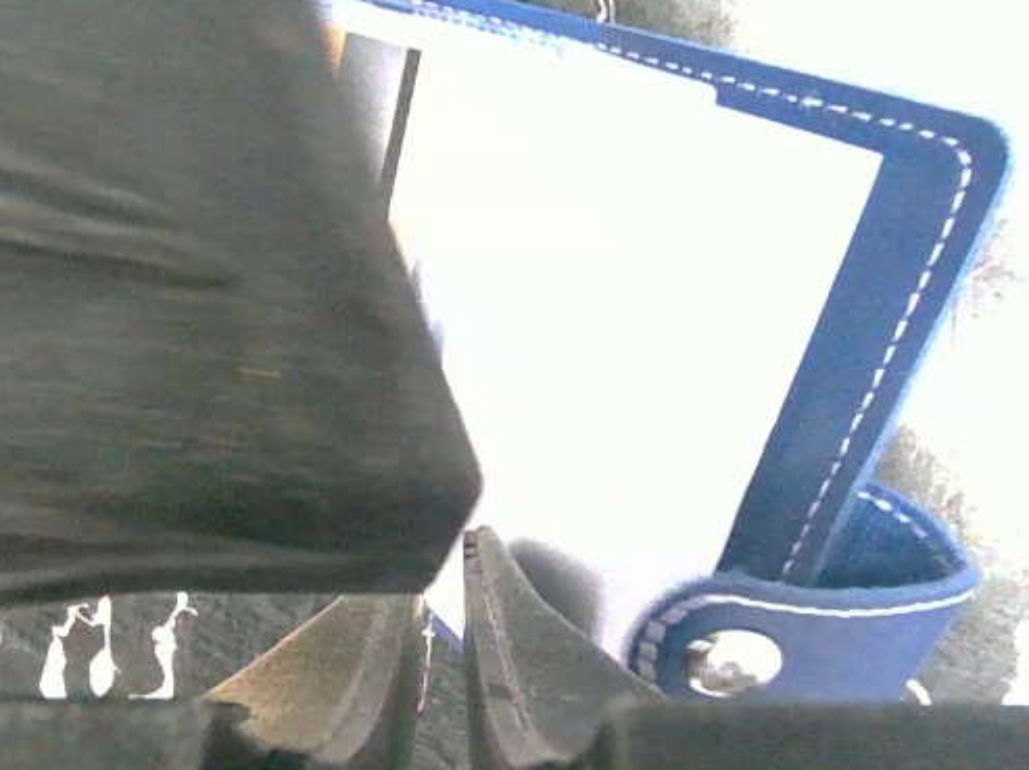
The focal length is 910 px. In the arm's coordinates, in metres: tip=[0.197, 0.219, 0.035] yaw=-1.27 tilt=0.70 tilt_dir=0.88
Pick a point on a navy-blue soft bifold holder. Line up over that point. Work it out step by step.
Navy-blue soft bifold holder: pixel (685, 215)
Where the gripper would land: (492, 494)
Offset right in the image ≈ 0.037 m
Offset up in the image ≈ 0.055 m
Image right, in the arm's axes = (cos(yaw), sin(yaw)) = (cos(-1.27), sin(-1.27)) = (0.296, -0.955)
Image up, in the arm's axes = (-sin(yaw), cos(yaw)) = (0.955, 0.296)
Move = offset right × image right + offset up × image up = 0.037 × (0.296, -0.955) + 0.055 × (0.955, 0.296) = (0.063, -0.019) m
Goal = tip + move = (0.197, 0.219) + (0.063, -0.019) = (0.260, 0.200) m
Length of the move = √(0.063² + (-0.019)²) = 0.066 m
Lined up before moving (within 0.02 m)? 0.066 ≥ 0.02, so no
